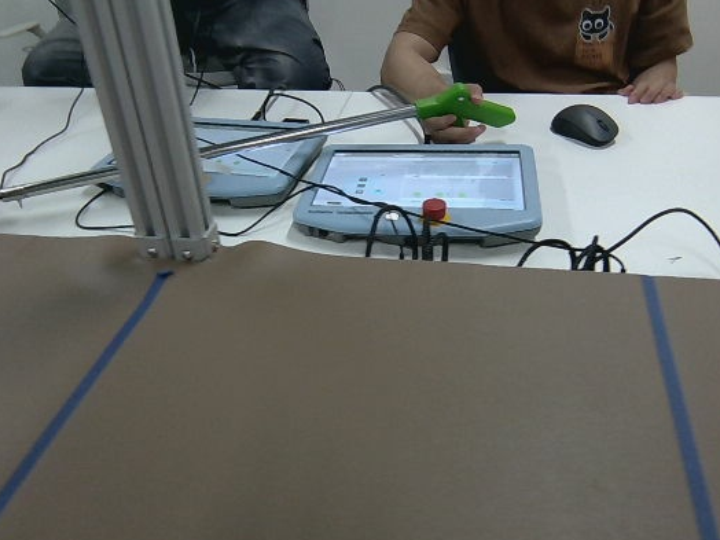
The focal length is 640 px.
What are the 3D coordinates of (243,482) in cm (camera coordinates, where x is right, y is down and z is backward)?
(-6.9, 12.7, -37.8)

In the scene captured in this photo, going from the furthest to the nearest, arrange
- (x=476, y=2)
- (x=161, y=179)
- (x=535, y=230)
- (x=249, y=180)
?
(x=476, y=2), (x=249, y=180), (x=535, y=230), (x=161, y=179)

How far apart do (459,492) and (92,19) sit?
1.310 feet

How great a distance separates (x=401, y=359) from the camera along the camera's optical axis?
1.500ft

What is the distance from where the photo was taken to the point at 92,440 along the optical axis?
0.41 meters

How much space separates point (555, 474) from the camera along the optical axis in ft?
1.22

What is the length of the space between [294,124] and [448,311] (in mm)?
604

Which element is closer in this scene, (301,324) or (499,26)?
(301,324)

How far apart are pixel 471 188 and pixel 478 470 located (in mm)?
487

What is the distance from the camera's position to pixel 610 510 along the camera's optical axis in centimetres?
35.0

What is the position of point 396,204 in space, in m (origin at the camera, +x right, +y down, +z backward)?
(0.045, -0.081, -0.783)

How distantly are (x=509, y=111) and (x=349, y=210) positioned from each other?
330mm

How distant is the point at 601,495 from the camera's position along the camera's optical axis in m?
0.36

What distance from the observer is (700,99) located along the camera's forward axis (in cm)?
107.9

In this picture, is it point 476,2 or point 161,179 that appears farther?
point 476,2

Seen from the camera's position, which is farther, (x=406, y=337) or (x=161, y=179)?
(x=161, y=179)

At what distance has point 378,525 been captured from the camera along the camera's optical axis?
0.35m

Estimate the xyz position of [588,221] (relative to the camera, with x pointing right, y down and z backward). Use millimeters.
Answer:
(281, -59, -778)

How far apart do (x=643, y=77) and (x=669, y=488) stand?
107.2 cm

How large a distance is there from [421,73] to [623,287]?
69.9 centimetres

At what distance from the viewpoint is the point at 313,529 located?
0.35 m

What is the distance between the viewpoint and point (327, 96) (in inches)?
46.58

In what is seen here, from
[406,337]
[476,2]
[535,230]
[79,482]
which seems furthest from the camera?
[476,2]
